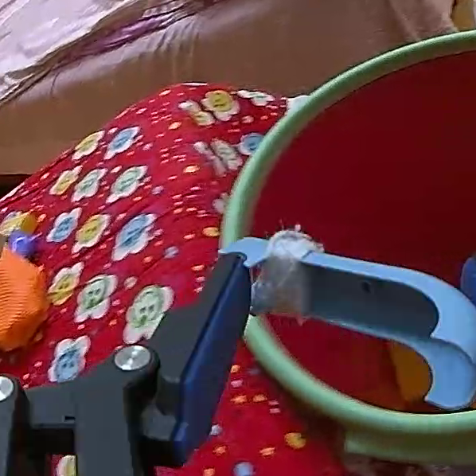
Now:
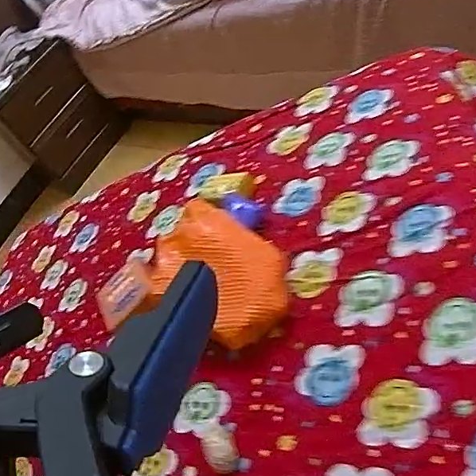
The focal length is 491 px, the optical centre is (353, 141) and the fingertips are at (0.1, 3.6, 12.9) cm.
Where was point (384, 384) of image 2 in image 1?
[99, 363]
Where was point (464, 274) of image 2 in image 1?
[156, 266]
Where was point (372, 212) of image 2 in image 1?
[106, 228]
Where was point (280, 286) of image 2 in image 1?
[39, 298]
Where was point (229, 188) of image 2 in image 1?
[16, 226]
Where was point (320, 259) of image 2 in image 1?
[70, 272]
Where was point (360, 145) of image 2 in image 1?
[109, 176]
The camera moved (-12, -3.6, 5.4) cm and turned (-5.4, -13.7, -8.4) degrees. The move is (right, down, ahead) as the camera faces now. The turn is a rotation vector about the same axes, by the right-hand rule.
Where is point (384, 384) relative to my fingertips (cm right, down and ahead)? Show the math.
Match in image 1: (99, 363)
Lens distortion: too large to triangulate
Estimated depth: about 22.9 cm
Right of the camera: about 1.6 cm
Down from the camera: about 12.4 cm
Offset = (right, down, depth) - fingertips = (1.6, 12.4, 22.9) - (0.1, 3.6, 12.9) = (1.5, 8.8, 10.0) cm
Would the fingertips close on that exact spot? no
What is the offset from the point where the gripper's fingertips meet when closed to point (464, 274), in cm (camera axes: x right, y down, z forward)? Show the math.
Match in image 1: (156, 266)
Lens distortion: too large to triangulate
Estimated depth: about 25.5 cm
Right of the camera: about 6.0 cm
Down from the camera: about 7.2 cm
Offset = (right, down, depth) - fingertips = (6.0, 7.2, 25.5) - (0.1, 3.6, 12.9) = (5.9, 3.6, 12.6) cm
Would the fingertips close on that exact spot? no
